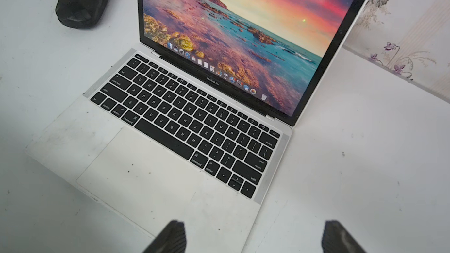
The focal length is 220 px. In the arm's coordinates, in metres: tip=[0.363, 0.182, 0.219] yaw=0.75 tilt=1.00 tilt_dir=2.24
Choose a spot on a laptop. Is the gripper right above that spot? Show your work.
Laptop: at (171, 140)
Spot straight below the gripper: (229, 240)
Offset right in the picture ≈ -0.091 m
Offset up in the picture ≈ 0.116 m
Picture right, in the arm's axes = (cos(yaw), sin(yaw)) = (cos(0.75), sin(0.75)) = (0.732, 0.682)
Picture up, in the arm's axes = (-sin(yaw), cos(yaw)) = (-0.682, 0.732)
Move = offset right * picture right + offset up * picture up = -0.091 * (0.732, 0.682) + 0.116 * (-0.682, 0.732) = (-0.146, 0.023) m
Goal = tip + move = (0.363, 0.182) + (-0.146, 0.023) = (0.217, 0.205) m
Distance to move = sqrt((-0.146)^2 + 0.023^2) = 0.148 m
Lined up (within 0.02 m)? 0.148 >= 0.02, so no
